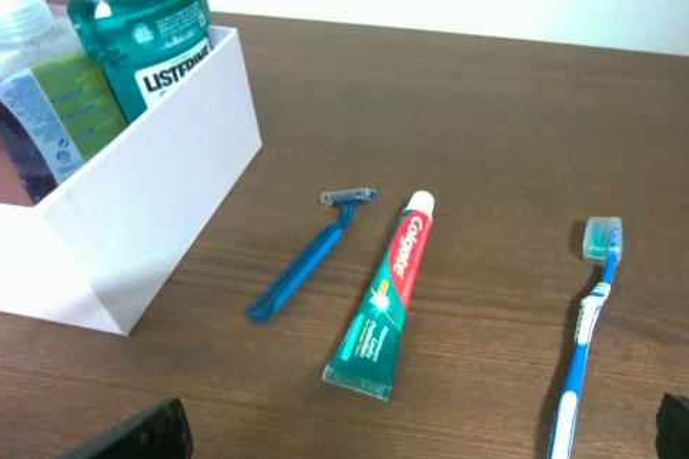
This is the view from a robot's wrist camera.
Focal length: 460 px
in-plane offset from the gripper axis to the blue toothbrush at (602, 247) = Right by 12.3 centimeters and down by 5.0 centimeters
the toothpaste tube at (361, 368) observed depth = 23.7 centimeters
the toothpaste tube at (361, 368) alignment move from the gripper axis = Left by 2.7 centimeters and down by 8.0 centimeters
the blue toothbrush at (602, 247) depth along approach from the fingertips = 20.6 centimeters
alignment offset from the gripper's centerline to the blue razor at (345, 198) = Left by 5.0 centimeters and down by 3.1 centimeters
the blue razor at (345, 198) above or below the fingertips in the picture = Above
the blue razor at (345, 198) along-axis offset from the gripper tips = 24.9 centimeters
